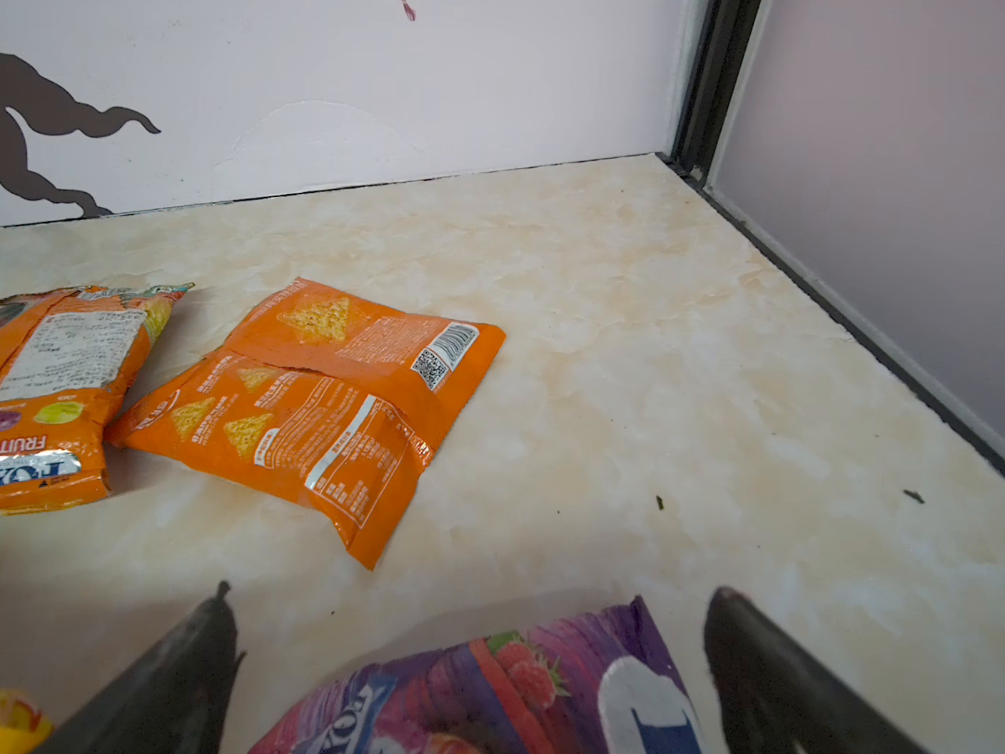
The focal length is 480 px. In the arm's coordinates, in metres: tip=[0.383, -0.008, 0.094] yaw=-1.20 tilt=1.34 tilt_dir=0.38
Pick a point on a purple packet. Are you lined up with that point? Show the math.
Purple packet: pixel (507, 702)
Where the gripper would land if lowered straight down: (471, 705)
Error right in the picture ≈ 0.010 m
Error up in the picture ≈ 0.000 m
Picture right, in the arm's axes = (cos(yaw), sin(yaw)) = (cos(-1.20), sin(-1.20)) = (0.362, -0.932)
Picture up, in the arm's axes = (-sin(yaw), cos(yaw)) = (0.932, 0.362)
Move = error right × picture right + error up × picture up = 0.010 × (0.362, -0.932) + 0.000 × (0.932, 0.362) = (0.004, -0.009) m
Target = tip + move = (0.383, -0.008) + (0.004, -0.009) = (0.387, -0.017) m
Length of the move = √(0.004² + (-0.009)²) = 0.010 m
Lined up (within 0.02 m)? 0.010 < 0.02, so yes
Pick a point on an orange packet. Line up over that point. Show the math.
Orange packet: pixel (322, 397)
Where the gripper would land if lowered straight down: (471, 705)
Error right in the picture ≈ -0.065 m
Error up in the picture ≈ 0.110 m
Picture right, in the arm's axes = (cos(yaw), sin(yaw)) = (cos(-1.20), sin(-1.20)) = (0.362, -0.932)
Picture up, in the arm's axes = (-sin(yaw), cos(yaw)) = (0.932, 0.362)
Move = error right × picture right + error up × picture up = -0.065 × (0.362, -0.932) + 0.110 × (0.932, 0.362) = (0.079, 0.100) m
Target = tip + move = (0.383, -0.008) + (0.079, 0.100) = (0.462, 0.092) m
Length of the move = √(0.079² + 0.100²) = 0.127 m
Lined up before moving (within 0.02 m)? 0.127 ≥ 0.02, so no
